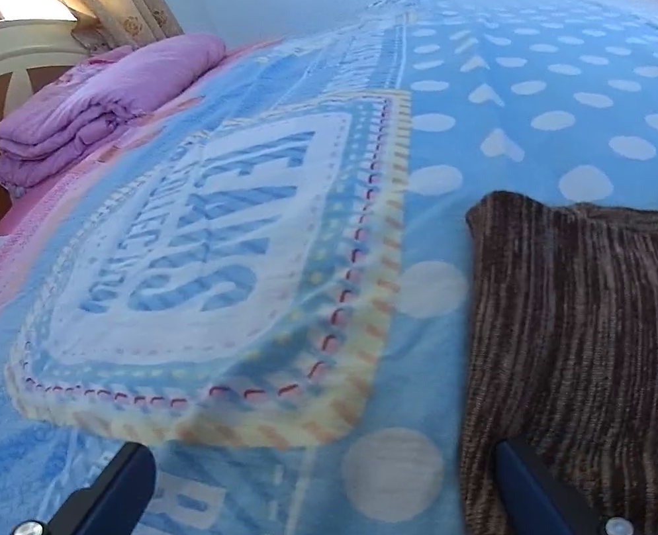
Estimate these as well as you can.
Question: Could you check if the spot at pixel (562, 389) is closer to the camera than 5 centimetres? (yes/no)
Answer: no

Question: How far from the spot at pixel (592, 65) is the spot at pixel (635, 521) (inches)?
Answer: 14.4 inches

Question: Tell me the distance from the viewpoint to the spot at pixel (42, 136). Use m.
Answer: 0.667 metres

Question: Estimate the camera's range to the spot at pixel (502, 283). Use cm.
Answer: 13.0 centimetres

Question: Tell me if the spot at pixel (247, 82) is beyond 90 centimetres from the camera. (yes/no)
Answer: no

